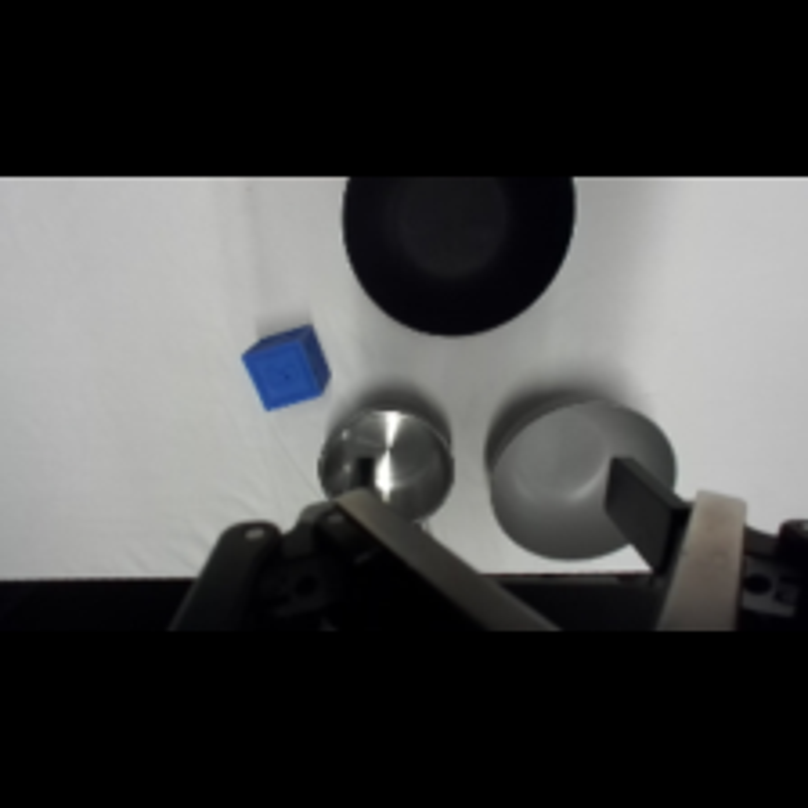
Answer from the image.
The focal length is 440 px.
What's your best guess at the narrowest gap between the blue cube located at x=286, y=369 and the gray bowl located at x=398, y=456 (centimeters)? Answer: 5.6 cm
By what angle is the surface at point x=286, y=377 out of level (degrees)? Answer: 2°
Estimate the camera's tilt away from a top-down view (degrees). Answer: 21°
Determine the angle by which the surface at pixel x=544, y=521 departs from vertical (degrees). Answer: 32°
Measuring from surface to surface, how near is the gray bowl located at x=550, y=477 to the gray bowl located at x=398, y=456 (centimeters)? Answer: 3.5 cm
